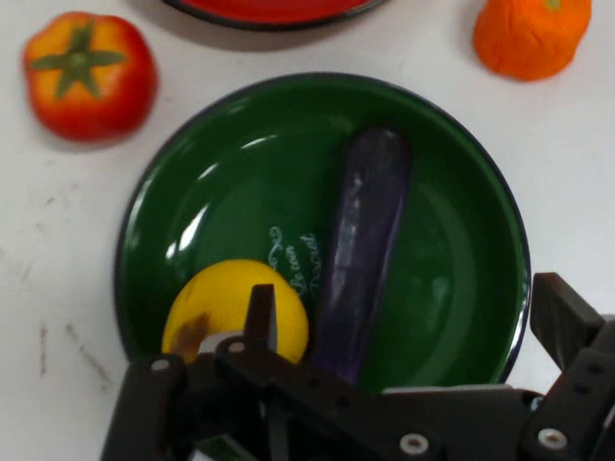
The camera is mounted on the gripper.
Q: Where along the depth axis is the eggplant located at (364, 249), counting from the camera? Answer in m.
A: 0.313 m.
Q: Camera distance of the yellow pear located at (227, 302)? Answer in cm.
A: Roughly 27.5 cm from the viewpoint.
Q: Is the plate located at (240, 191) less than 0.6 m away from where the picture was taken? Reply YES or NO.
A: YES.
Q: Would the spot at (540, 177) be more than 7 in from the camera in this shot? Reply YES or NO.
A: YES.
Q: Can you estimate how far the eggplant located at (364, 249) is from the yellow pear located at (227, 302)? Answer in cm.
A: Just about 8.2 cm.
